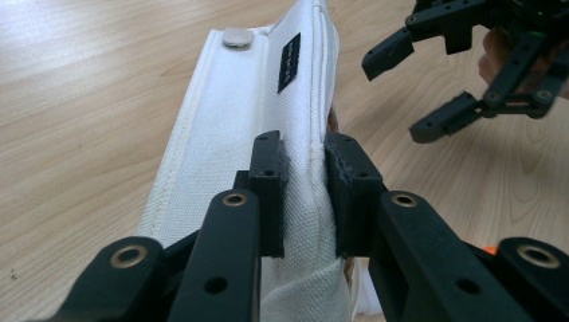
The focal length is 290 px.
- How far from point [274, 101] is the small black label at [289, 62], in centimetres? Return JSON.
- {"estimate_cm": 3}
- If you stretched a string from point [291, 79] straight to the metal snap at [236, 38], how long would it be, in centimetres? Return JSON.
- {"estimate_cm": 11}
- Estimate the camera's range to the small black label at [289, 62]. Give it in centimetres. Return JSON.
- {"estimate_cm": 18}
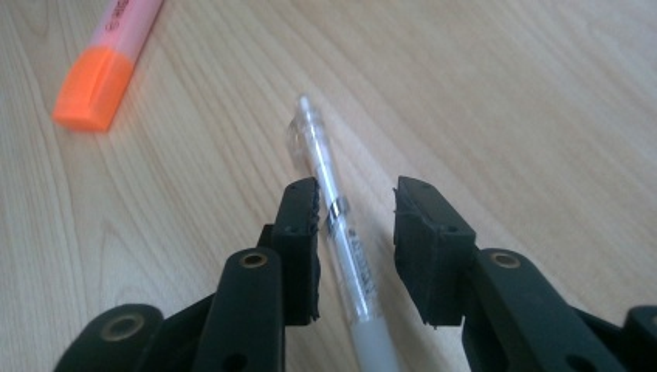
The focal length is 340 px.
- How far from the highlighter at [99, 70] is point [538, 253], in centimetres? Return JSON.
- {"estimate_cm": 20}
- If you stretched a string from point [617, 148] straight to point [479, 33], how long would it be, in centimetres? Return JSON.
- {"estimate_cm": 8}
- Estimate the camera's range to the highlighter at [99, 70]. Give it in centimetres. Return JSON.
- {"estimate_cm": 16}
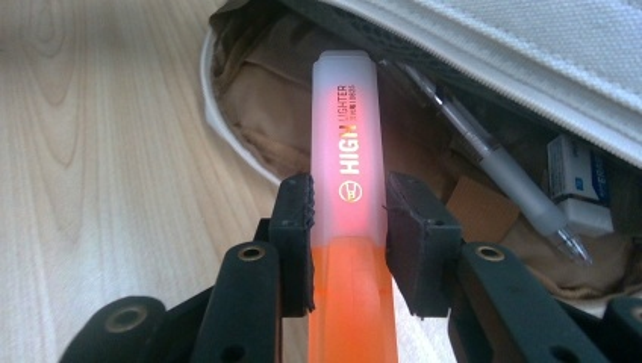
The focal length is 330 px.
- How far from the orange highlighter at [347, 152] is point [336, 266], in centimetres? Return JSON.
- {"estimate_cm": 3}
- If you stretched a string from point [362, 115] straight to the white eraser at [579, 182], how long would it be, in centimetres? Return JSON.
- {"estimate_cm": 10}
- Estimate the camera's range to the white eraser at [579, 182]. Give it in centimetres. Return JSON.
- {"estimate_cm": 13}
